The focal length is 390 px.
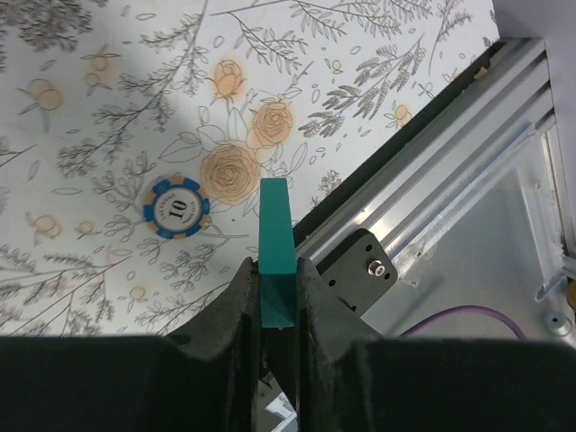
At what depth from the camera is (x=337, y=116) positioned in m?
0.266

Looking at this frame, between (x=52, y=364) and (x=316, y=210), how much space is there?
0.264 metres

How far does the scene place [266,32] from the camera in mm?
224

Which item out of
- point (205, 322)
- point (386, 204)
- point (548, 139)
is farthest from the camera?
point (548, 139)

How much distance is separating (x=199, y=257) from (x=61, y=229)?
0.272 feet

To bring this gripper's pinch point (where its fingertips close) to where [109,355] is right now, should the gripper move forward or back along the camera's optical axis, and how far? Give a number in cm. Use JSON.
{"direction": "back", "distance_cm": 11.7}

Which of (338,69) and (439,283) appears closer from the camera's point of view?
(338,69)

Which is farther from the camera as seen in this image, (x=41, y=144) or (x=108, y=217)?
(x=108, y=217)

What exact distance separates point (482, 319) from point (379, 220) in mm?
231

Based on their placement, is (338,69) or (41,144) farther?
(338,69)

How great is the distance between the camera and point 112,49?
0.633 feet

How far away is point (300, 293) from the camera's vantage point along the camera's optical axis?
4.36 inches

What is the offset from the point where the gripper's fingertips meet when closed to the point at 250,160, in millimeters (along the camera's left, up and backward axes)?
(20, 55, -100)

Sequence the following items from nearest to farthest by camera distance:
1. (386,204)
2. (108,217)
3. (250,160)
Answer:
1. (108,217)
2. (250,160)
3. (386,204)

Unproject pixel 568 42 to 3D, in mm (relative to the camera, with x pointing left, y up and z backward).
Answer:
(-224, 139, -314)

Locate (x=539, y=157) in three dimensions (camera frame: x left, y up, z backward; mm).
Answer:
(-244, 56, -379)

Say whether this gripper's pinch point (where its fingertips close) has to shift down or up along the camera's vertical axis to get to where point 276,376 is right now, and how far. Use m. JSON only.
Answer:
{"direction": "down", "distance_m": 0.094}

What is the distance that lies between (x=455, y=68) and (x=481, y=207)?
13.8 cm

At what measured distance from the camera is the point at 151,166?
0.729ft

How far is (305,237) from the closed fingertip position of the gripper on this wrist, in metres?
0.149

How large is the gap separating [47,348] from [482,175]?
37.6 cm

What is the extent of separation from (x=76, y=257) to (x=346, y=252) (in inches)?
7.35

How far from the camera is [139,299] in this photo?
24.8cm

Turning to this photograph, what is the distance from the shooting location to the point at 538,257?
0.453 meters

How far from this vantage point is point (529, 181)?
0.387 metres

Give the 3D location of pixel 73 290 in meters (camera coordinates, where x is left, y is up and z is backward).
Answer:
(0.128, -0.044, -0.227)

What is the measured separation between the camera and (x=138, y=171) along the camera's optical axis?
22.0cm
